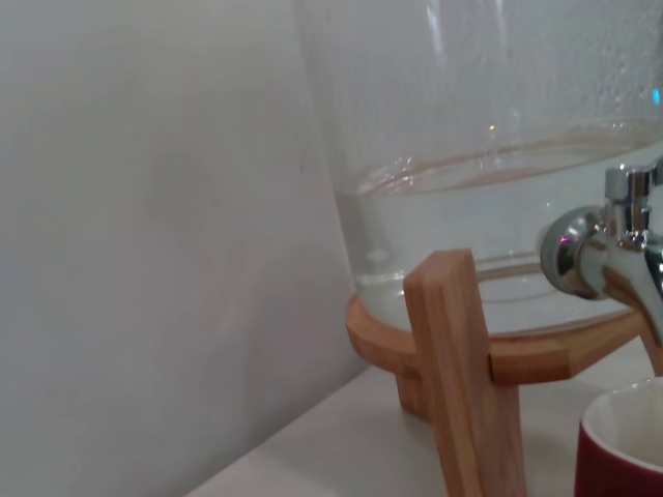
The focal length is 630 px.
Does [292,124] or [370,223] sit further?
[292,124]

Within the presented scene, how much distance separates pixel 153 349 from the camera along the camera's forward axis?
356 millimetres

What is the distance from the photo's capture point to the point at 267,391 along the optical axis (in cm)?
42.2

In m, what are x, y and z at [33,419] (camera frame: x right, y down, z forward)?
(-0.141, 0.082, 0.310)

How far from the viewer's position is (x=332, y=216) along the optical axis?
0.458m

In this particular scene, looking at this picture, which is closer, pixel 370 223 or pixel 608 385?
pixel 370 223

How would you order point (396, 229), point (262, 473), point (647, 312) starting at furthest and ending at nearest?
point (262, 473)
point (396, 229)
point (647, 312)

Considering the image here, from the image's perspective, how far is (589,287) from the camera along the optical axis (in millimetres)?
217

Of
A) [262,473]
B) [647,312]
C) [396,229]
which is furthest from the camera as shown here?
[262,473]

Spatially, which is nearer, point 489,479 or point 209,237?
point 489,479

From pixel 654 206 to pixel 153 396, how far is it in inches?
10.73

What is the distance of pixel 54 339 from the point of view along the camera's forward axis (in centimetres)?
31.4

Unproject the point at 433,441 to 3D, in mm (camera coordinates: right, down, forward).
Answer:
(63, 111, 370)

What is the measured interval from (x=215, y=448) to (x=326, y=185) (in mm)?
192

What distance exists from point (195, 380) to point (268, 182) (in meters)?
0.133

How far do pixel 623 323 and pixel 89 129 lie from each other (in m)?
0.259

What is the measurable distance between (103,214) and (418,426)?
0.728 ft

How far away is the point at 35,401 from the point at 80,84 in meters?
0.157

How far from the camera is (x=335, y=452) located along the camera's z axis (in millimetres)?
379

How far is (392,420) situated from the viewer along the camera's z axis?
1.315 feet

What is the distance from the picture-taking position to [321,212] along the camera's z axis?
449 millimetres

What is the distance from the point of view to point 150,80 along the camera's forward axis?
0.342 meters

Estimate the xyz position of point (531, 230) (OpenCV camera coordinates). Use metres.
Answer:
(0.075, -0.008, 0.230)
